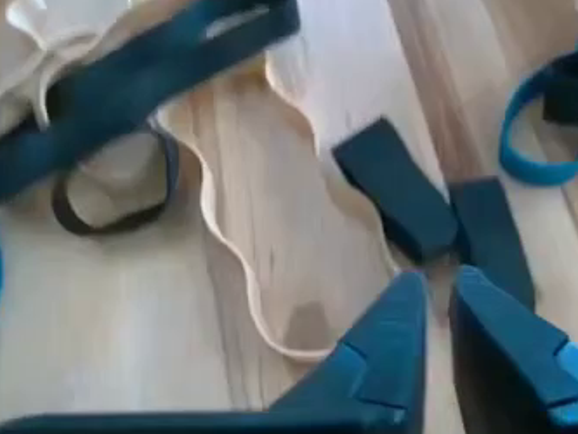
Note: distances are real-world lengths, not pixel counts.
The spot at pixel (304, 367) and the spot at pixel (360, 275) sit about 3.9 centimeters from each other.
The camera sees the spot at pixel (105, 164) at a depth of 23.8 centimeters.
The spot at pixel (335, 138) lies at roughly 23.9 centimeters from the camera.
The straight-line distance between the spot at pixel (335, 138) and the spot at pixel (99, 144) is 9.2 centimeters.
